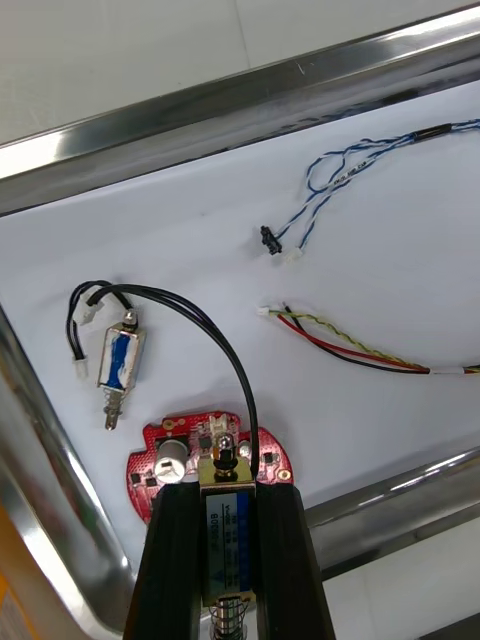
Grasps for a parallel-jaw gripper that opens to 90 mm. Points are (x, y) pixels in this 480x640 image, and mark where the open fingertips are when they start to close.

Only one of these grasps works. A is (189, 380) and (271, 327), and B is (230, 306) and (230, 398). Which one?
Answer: A

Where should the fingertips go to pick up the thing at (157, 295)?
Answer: [[172, 345], [220, 283]]

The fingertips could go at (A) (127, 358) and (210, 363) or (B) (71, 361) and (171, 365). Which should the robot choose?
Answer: B

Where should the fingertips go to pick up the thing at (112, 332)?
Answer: [[77, 361], [162, 373]]

